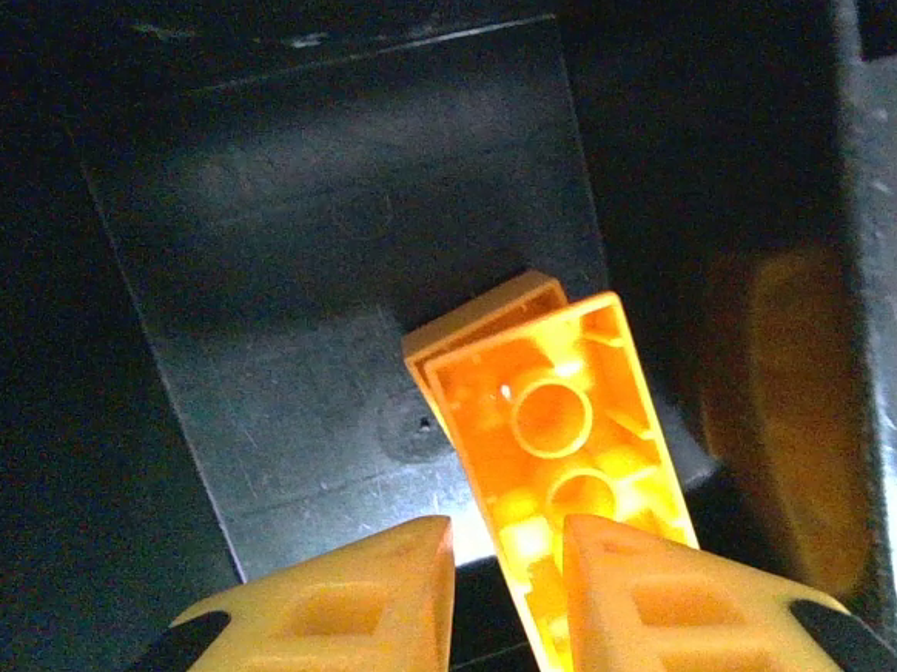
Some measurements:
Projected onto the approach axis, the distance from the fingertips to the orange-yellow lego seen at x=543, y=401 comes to 1.9 cm.
